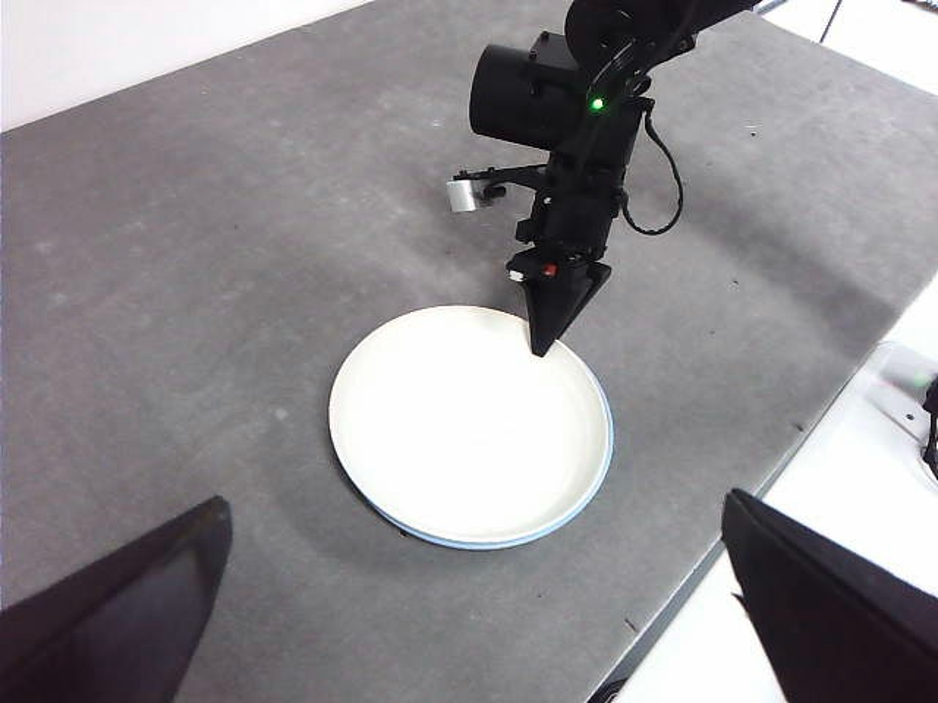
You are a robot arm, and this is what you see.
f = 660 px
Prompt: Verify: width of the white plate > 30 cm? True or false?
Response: False.

